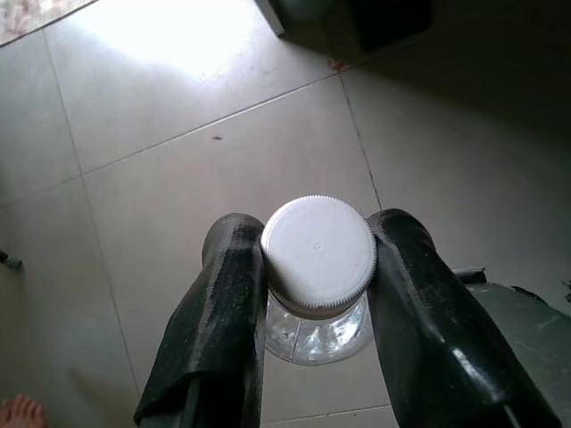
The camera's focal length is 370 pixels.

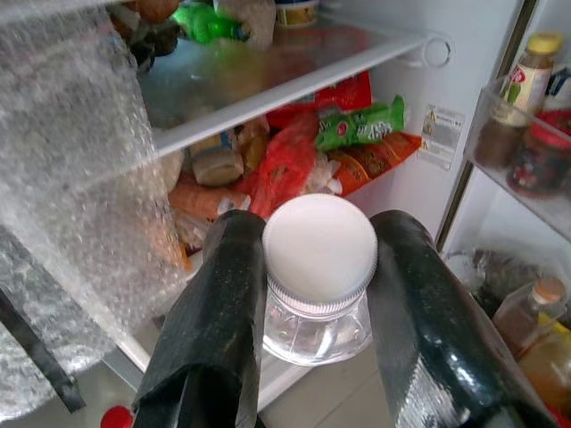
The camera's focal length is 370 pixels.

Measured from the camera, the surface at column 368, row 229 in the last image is 87 mm away.
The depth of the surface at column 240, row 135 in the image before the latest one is 701 mm.
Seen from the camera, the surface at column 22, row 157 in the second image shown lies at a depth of 211 mm.
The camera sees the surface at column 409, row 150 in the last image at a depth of 619 mm.
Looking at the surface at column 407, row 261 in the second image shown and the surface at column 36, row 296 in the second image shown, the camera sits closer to the surface at column 407, row 261 in the second image shown.
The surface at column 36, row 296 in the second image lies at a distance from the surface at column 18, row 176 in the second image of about 85 mm.
